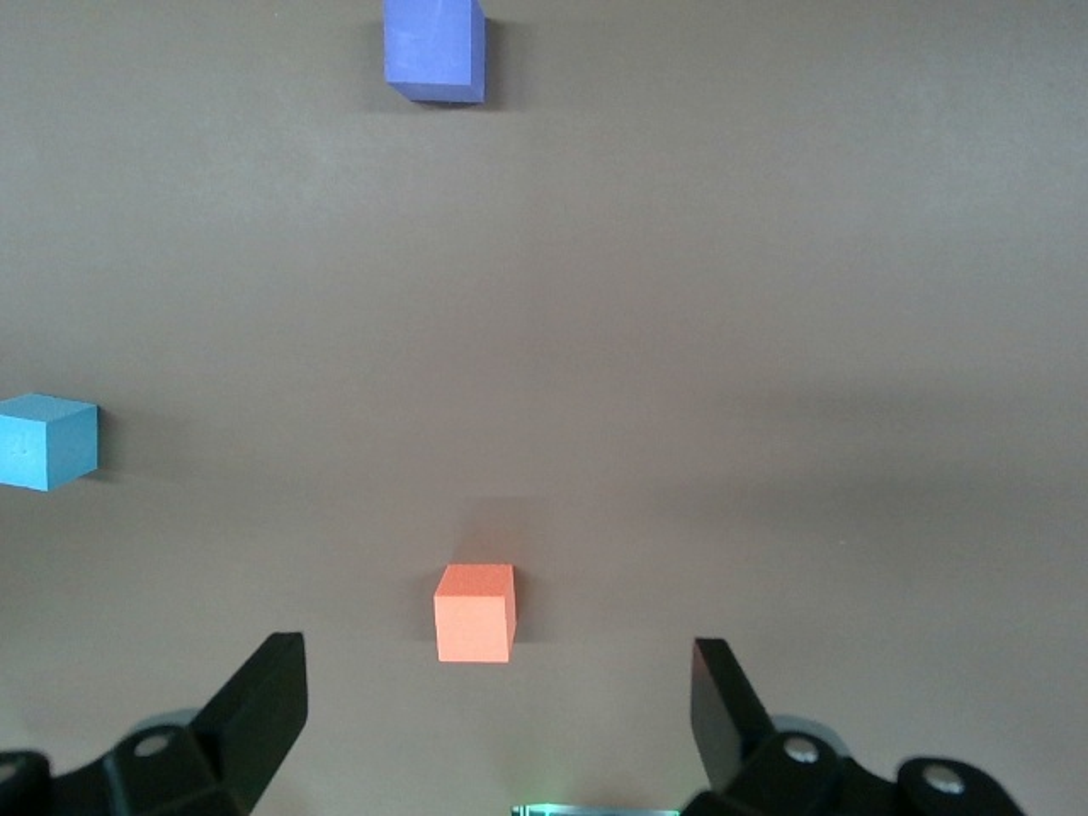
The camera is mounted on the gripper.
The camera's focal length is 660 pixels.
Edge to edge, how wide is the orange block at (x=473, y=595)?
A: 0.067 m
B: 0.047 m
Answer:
A
